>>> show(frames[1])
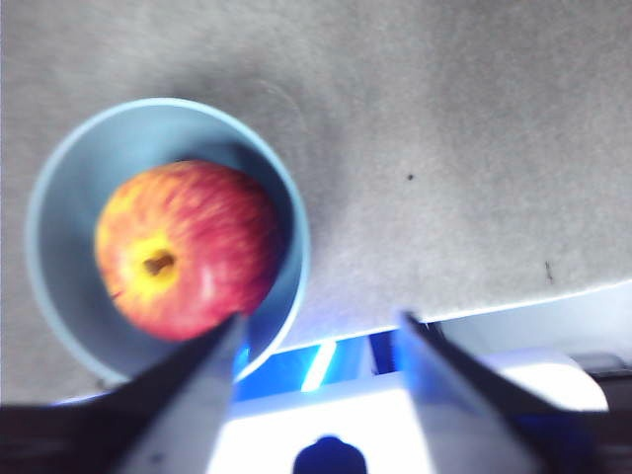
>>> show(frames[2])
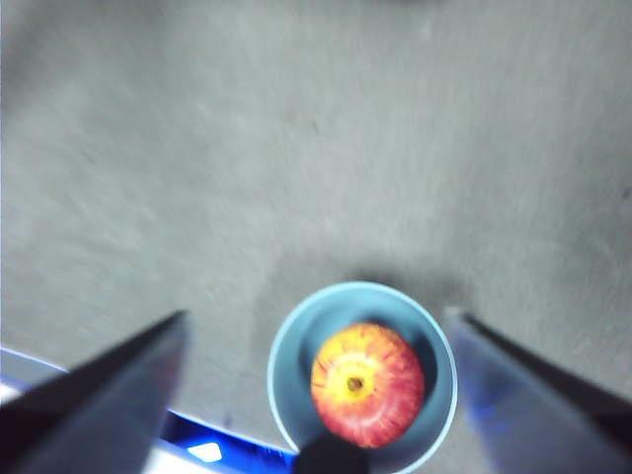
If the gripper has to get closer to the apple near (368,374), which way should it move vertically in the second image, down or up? down
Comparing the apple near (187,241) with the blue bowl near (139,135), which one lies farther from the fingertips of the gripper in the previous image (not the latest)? blue bowl
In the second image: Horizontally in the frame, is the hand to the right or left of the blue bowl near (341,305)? left
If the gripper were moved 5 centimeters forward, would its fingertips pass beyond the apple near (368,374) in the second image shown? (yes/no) no
